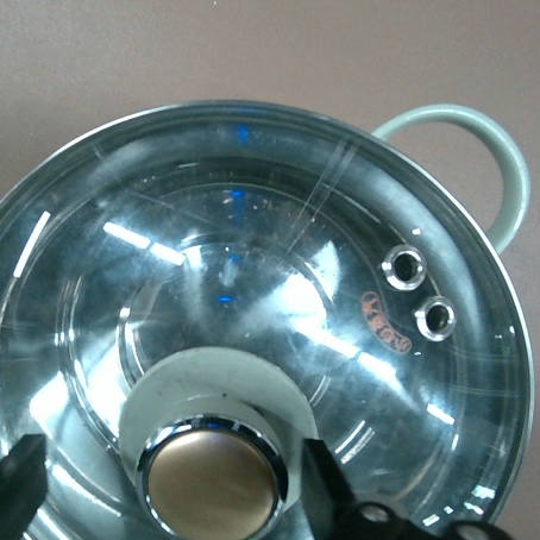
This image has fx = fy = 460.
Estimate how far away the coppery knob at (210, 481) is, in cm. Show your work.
Actual span ≈ 4.5 cm
Edge pixels: (142, 479), (285, 485)
Apparent span = √((285 - 142)² + (485 - 479)²) = 143 px
Distance = focal length × actual span / apparent span = 460 × 4.5 / 143 = 14.5 cm
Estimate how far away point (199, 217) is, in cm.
20.4
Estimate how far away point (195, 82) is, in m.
0.29
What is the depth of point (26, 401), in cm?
21.8
